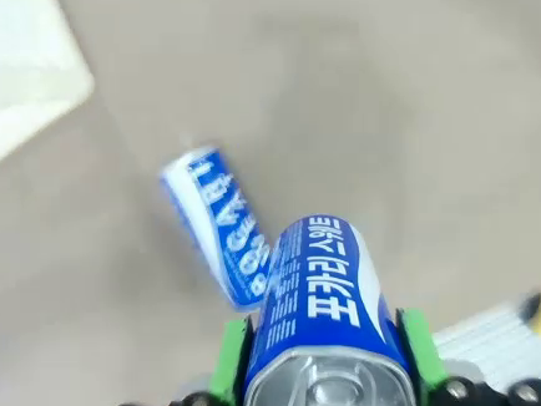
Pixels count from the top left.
How far away does the point at (181, 176) sit from the point where this was shot? Measure in centimeters.
33.1 cm.
how far apart the point at (370, 227) and the point at (36, 346)
Measure in centimeters.
37.2 cm.
I wonder if the point at (203, 351) is further away from the camera than the point at (109, 20). (yes/no)
Yes.
I want to know how far the point at (203, 351) is from the point at (109, 20). Measure in centimeters.
32.0 cm.
Is the point at (329, 61) at a shallower depth than the point at (36, 346)? (yes/no)
Yes.
Estimate the distance from the camera to the point at (370, 227). Measure in centimeters.
39.3 cm.
Camera-to-point at (40, 384) range? Measure in centimeters.
44.3 cm.
How much is the distance from the point at (40, 384) to the point at (181, 176)? Measure in centimeters.
32.0 cm.
